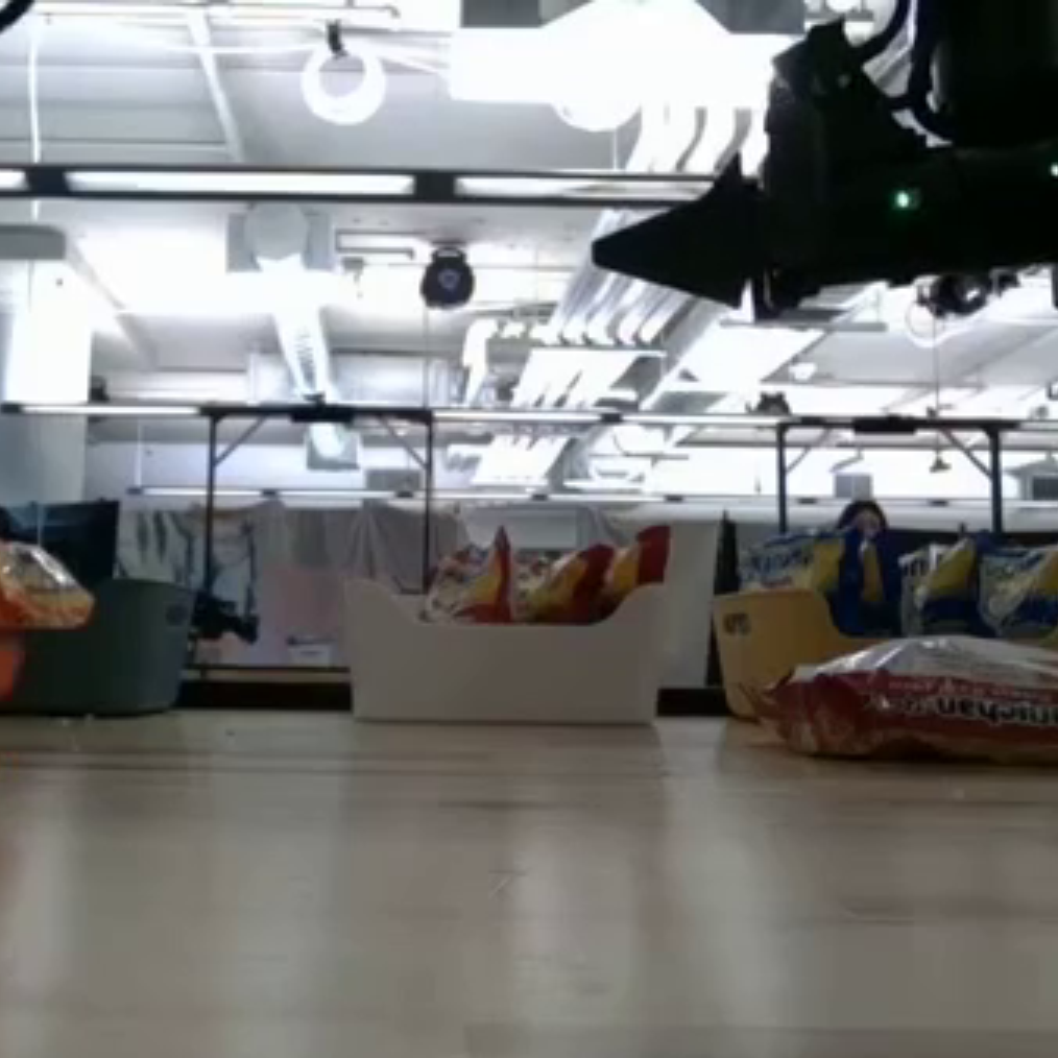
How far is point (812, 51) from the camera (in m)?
0.438
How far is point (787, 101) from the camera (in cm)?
39.5
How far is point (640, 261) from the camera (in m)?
0.494
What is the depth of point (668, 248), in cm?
48.6
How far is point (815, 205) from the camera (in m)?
0.394
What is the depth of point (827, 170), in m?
0.394
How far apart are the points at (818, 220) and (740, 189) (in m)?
0.070
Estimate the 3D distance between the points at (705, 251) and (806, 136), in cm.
8.8
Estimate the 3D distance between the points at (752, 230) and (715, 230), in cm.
2.7
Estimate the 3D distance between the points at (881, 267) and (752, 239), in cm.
6.1
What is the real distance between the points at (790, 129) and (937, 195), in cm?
9.2
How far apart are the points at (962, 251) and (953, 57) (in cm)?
8.9
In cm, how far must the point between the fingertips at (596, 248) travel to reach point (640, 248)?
2.5
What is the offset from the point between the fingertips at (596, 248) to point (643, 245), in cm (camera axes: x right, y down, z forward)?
1.9, 0.4, -1.7
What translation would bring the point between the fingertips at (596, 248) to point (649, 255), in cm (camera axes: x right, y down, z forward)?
2.2, 0.9, -1.8
